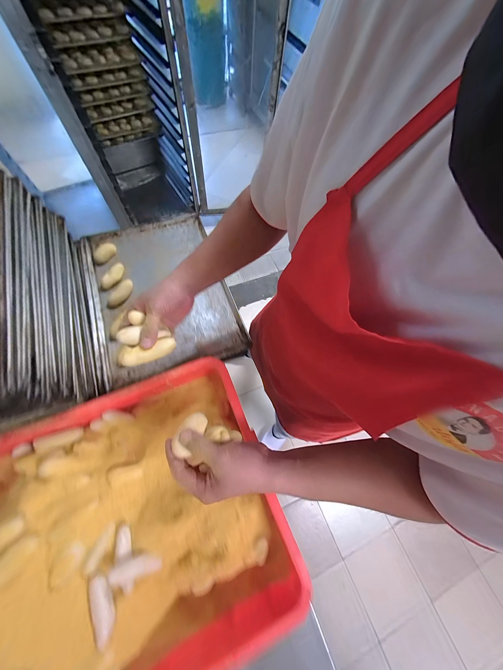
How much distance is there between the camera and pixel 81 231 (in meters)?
1.873

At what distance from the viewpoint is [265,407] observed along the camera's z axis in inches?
52.30

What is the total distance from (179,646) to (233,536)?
0.178m

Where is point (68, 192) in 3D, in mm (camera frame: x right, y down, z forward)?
(-1474, -1149, 1814)

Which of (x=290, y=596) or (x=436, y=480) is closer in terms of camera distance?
(x=436, y=480)

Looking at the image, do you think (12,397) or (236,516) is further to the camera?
(236,516)

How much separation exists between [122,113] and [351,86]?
6.758 feet

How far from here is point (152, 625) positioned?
356 mm

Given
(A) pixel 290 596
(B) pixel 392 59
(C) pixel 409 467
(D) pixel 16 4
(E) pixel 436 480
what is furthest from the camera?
(D) pixel 16 4

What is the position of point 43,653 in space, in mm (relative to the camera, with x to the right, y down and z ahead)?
(-285, 437, 309)

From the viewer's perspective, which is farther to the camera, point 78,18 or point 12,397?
point 78,18

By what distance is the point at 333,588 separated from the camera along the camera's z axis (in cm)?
103.3

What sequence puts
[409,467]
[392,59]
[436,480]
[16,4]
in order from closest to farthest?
[392,59] < [436,480] < [409,467] < [16,4]

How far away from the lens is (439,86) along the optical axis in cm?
13.0

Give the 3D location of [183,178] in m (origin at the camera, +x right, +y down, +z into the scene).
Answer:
(-0.481, -1.112, 1.600)

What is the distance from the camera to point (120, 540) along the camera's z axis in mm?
361

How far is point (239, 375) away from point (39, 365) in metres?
1.095

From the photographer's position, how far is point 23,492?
0.369 metres

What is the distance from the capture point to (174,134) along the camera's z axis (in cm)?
140.1

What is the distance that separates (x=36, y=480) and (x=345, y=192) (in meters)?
0.605

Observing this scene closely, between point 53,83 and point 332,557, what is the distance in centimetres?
249.6

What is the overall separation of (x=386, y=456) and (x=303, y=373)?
0.148 metres

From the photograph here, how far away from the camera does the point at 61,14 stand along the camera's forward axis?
3.699 ft
